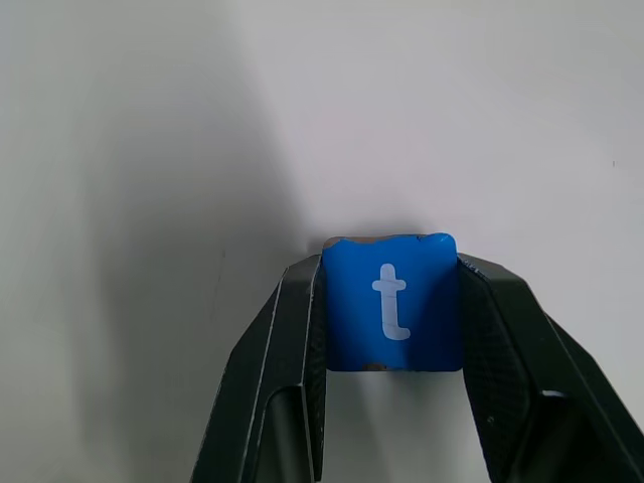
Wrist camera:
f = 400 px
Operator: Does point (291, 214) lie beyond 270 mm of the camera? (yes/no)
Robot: no
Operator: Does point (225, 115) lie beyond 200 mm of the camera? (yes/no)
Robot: no
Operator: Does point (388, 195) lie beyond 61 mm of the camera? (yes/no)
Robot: yes
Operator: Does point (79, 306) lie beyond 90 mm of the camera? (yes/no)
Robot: yes
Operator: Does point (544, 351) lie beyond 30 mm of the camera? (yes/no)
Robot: yes
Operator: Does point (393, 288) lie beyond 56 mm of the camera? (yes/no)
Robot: yes
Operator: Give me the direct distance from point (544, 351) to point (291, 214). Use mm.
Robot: 75 mm
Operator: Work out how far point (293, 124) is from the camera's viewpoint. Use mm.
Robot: 123 mm
